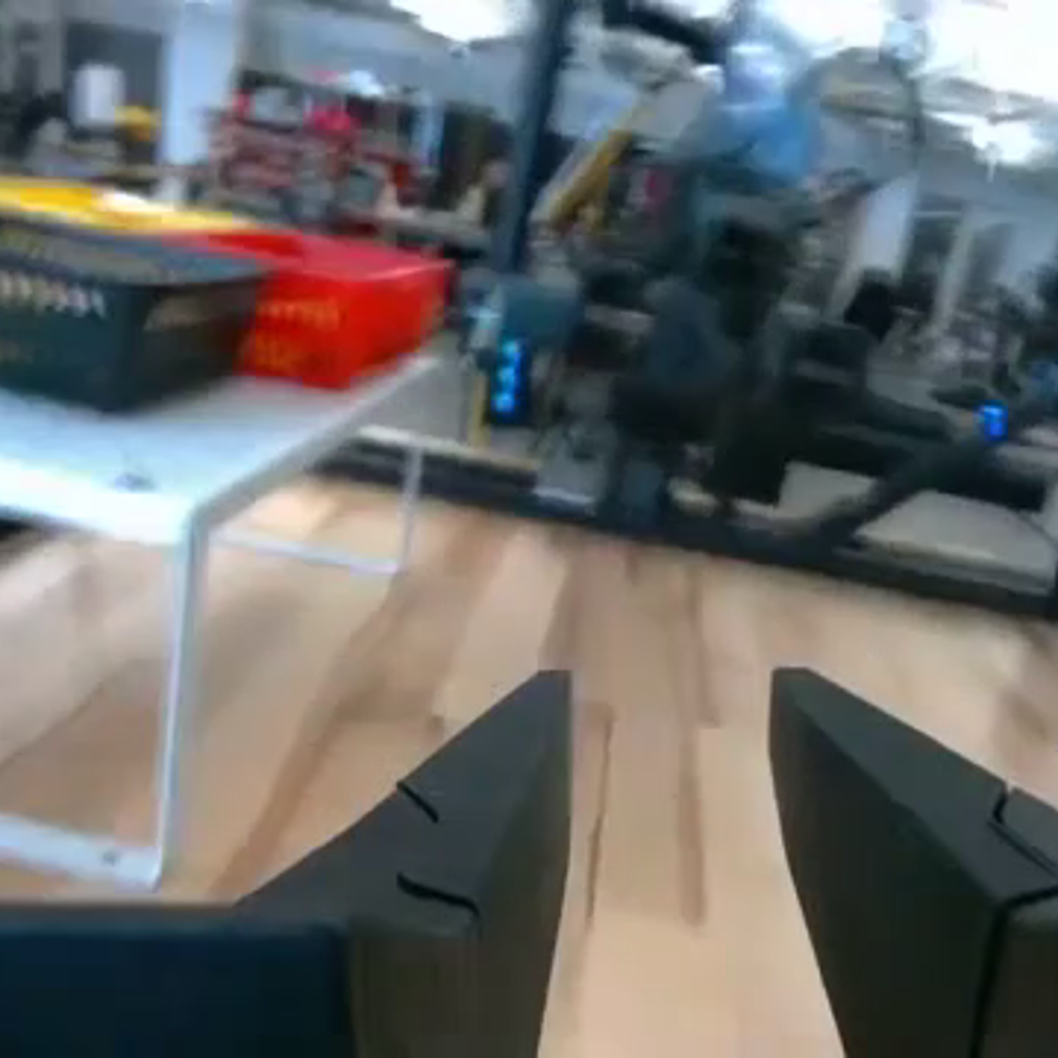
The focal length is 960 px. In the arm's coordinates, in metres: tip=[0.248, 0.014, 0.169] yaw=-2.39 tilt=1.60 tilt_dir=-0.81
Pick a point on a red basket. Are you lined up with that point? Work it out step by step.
Red basket: at (354, 304)
Going straight down, the gripper lands: below the picture
Gap right in the picture ≈ -0.119 m
Gap up in the picture ≈ 0.334 m
Picture right, in the arm's axes = (cos(yaw), sin(yaw)) = (cos(-2.39), sin(-2.39)) = (-0.731, -0.683)
Picture up, in the arm's axes = (-sin(yaw), cos(yaw)) = (0.683, -0.731)
Move = gap right * picture right + gap up * picture up = -0.119 * (-0.731, -0.683) + 0.334 * (0.683, -0.731) = (0.315, -0.163) m
Goal = tip + move = (0.248, 0.014) + (0.315, -0.163) = (0.563, -0.149) m
Distance to move = sqrt(0.315^2 + (-0.163)^2) = 0.355 m
Lined up (within 0.02 m)? 0.355 >= 0.02, so no
